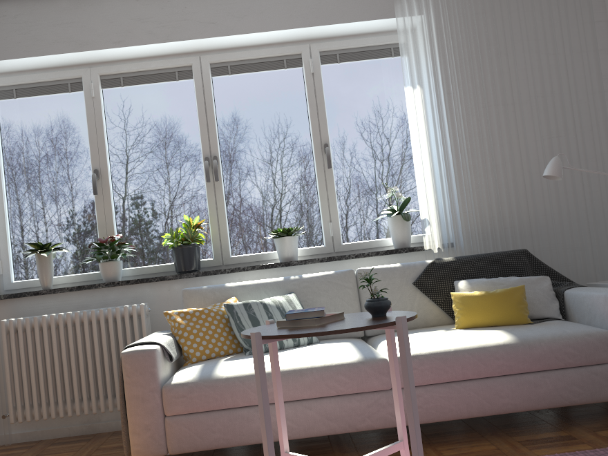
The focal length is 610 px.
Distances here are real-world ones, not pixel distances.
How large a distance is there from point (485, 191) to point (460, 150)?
30 cm

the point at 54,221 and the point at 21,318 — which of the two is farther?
the point at 54,221

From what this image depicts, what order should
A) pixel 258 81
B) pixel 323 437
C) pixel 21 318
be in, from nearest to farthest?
pixel 323 437, pixel 21 318, pixel 258 81

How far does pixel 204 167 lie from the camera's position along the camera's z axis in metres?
4.09

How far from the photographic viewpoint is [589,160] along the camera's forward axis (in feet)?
13.2

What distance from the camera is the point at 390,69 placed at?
170 inches

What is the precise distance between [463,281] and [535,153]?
3.50 feet

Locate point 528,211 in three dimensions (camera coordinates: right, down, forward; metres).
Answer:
(1.42, -0.10, 3.94)

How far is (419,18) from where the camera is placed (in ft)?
13.2

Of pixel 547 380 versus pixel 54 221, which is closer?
pixel 547 380

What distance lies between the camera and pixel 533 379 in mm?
2806

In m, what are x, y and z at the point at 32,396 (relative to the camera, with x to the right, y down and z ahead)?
(-1.66, 1.03, 3.66)

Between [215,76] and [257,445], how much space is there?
8.12ft

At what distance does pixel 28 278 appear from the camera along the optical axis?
4.10 m

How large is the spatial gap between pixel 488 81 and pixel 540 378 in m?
2.03

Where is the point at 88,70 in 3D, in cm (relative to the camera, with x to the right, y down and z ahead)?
(-148, -108, 419)

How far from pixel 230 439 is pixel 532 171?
2564 mm

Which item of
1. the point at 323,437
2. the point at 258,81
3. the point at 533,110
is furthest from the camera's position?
the point at 258,81

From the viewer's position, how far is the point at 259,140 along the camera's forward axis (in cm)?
424

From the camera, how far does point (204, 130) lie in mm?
4194

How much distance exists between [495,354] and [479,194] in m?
1.40

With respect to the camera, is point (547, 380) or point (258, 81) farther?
point (258, 81)

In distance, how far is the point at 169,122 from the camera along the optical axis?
423 cm
